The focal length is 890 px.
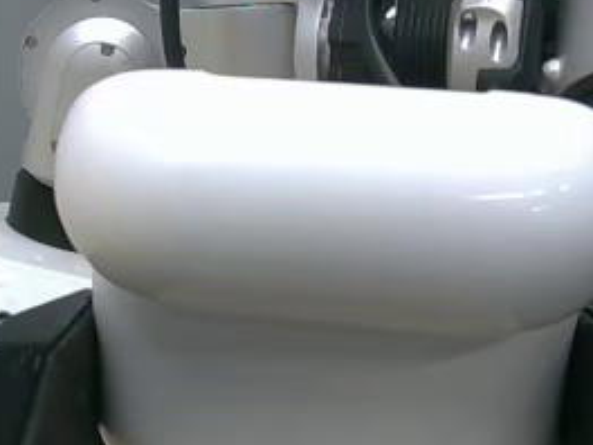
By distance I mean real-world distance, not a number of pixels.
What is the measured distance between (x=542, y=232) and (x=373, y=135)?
17 millimetres

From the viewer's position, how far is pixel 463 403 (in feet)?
0.29

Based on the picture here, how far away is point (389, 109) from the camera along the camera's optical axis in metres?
0.08

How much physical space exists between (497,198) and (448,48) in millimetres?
208

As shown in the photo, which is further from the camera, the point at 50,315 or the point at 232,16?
the point at 232,16

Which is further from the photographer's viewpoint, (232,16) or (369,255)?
(232,16)

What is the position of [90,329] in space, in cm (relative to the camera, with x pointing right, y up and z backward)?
(-2.2, -1.1, -9.1)

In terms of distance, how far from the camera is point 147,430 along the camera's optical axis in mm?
92

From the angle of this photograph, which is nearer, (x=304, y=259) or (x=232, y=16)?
(x=304, y=259)

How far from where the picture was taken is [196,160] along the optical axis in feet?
0.25

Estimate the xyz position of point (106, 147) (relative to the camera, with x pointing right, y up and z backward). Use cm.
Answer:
(-1.7, 0.7, -7.8)

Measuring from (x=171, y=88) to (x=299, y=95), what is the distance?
0.01 m

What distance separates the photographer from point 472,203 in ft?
0.25

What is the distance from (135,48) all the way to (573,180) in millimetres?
258

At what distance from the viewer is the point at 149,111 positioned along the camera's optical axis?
8.0cm

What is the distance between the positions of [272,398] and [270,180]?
2.5 cm

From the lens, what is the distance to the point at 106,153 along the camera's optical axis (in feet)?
0.26

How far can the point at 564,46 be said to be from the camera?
0.881 ft

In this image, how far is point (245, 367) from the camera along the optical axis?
0.292 ft

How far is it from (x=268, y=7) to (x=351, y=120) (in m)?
0.23

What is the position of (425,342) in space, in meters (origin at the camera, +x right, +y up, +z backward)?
(0.012, -0.012, -0.087)
